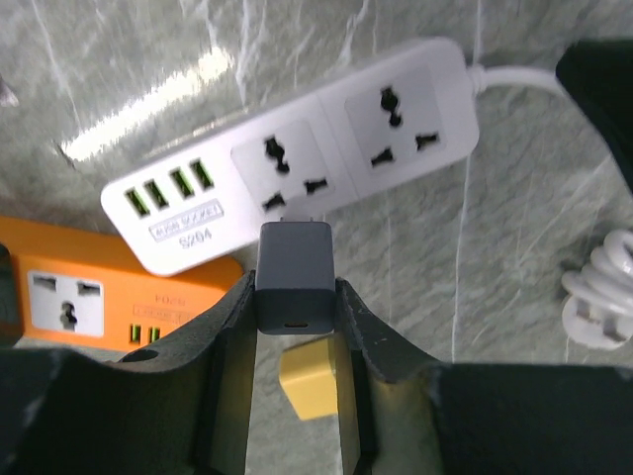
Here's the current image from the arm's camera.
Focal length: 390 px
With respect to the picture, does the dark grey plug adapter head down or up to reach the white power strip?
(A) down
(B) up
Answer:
(B) up
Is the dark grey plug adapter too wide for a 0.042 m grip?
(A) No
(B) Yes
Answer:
(A) No
